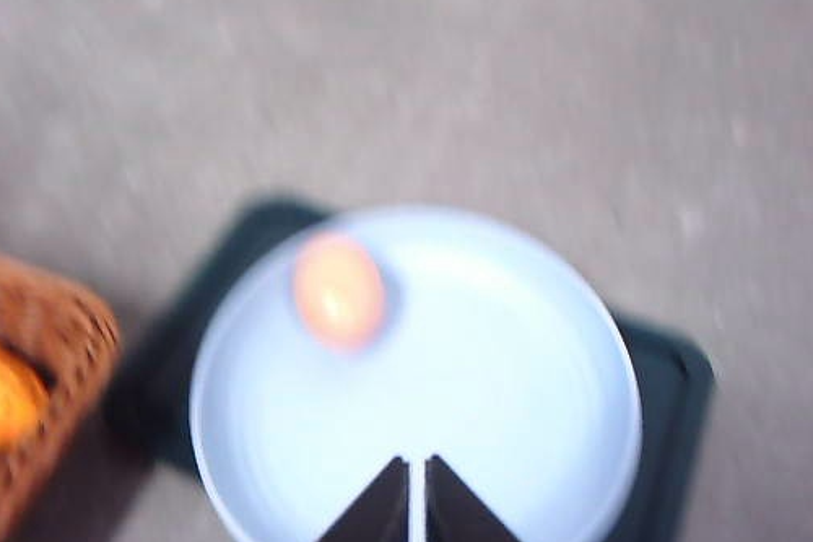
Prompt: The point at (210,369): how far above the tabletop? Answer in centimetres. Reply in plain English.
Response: Its height is 2.9cm.

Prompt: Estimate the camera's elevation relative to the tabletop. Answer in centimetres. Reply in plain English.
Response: It's 32.3cm up.

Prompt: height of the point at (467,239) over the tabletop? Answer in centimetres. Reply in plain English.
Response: Its height is 2.7cm.

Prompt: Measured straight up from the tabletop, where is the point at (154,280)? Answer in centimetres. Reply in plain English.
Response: It's 0.0cm up.

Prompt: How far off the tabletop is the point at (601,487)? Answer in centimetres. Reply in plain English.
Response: Its height is 2.6cm.

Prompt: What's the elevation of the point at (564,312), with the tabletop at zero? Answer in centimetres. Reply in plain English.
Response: It's 2.2cm up.

